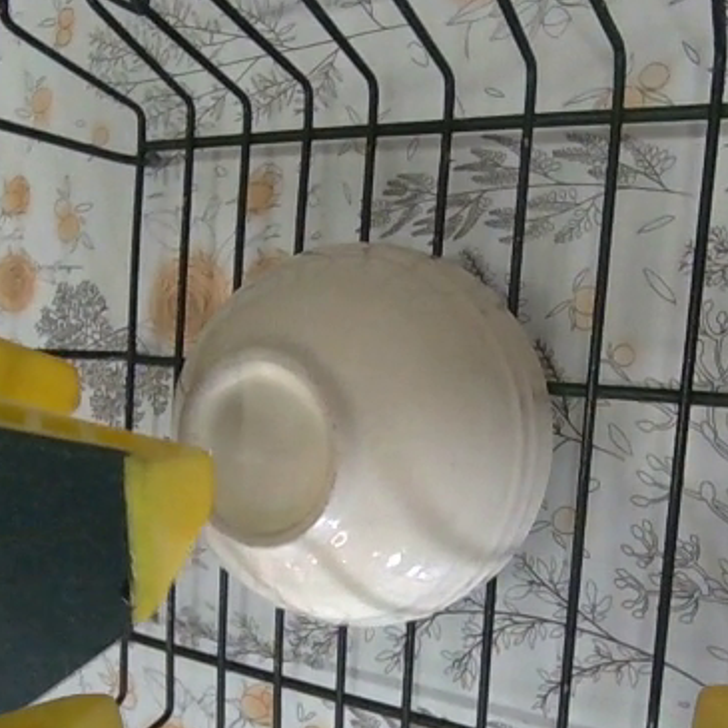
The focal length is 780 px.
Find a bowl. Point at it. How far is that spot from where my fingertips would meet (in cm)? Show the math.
Where the fingertips would meet: at (408, 726), depth ~ 9.3 cm
Bowl: at (364, 391), depth ~ 18.3 cm
Ahead = object depth - fingertip depth = 18.3 - 9.3 = 9.0 cm
Right of the fingertips ~ -0.9 cm
Down from the fingertips ~ -4.5 cm
Distance = sqrt(ahead**2 + right**2 + down**2) = sqrt(9.0**2 + (-0.9)**2 + (-4.5)**2) = 10.1 cm
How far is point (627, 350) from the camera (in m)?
0.239
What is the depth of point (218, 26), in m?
0.304
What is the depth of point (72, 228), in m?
0.343
